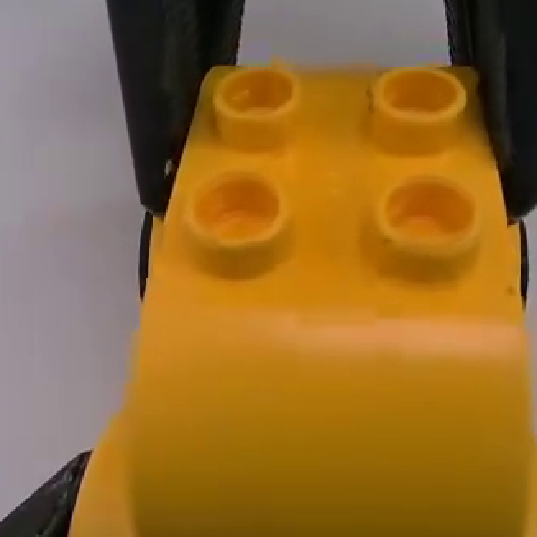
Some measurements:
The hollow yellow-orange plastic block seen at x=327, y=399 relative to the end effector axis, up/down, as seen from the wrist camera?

3.8 cm up

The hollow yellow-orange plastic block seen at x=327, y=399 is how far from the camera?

5.5 cm

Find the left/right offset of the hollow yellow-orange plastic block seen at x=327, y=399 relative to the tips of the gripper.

0.3 cm right

